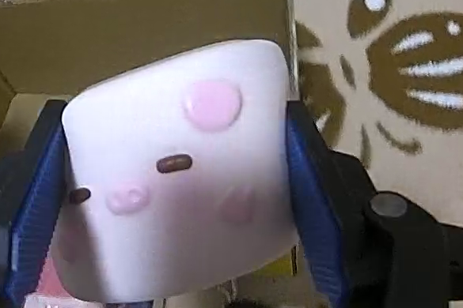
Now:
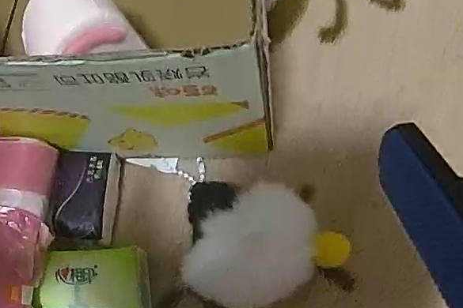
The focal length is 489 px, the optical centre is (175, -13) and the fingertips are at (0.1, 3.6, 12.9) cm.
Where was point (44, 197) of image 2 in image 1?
[102, 306]
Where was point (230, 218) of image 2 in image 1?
out of view
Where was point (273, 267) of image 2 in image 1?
out of view
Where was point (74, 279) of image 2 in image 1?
out of view
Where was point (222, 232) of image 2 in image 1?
out of view
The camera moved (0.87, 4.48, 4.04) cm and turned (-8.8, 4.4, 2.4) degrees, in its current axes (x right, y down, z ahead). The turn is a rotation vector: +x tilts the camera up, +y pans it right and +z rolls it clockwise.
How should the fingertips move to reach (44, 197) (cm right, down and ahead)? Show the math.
Same point in image 1: (102, 306)
Lens distortion: significant, but it mostly cancels in the depth
With the camera's turn undone = (102, 306) rotated by (8.8, -4.4, -2.4) degrees = (82, 214)
Disparity in x = 82 - 44 = 38 px
Pixels from centre = 82 - 175 = -93 px
Depth = (focal length · move right - pixels from centre · move ahead) / disparity = (489 · 0.87 - (-93) · 4.04) / 38 = (425.43 - (-375.72)) / 38 = 801.15 / 38 = 21.1 cm
Right of the camera ≈ -6.2 cm
Down from the camera ≈ 10.0 cm
Offset = (right, down, depth) - fingertips = (-6.2, 10.0, 21.1) - (0.1, 3.6, 12.9) = (-6.3, 6.4, 8.2) cm
Is that point where the fingertips would close? no
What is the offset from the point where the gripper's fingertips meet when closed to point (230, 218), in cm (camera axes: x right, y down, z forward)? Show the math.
Same point in image 1: out of view, so can't triangulate
Depth by eye ≈ 18.0 cm
Right of the camera ≈ 2.2 cm
Down from the camera ≈ 9.3 cm
Offset = (right, down, depth) - fingertips = (2.2, 9.3, 18.0) - (0.1, 3.6, 12.9) = (2.1, 5.7, 5.1) cm
Is that point where the fingertips would close? no
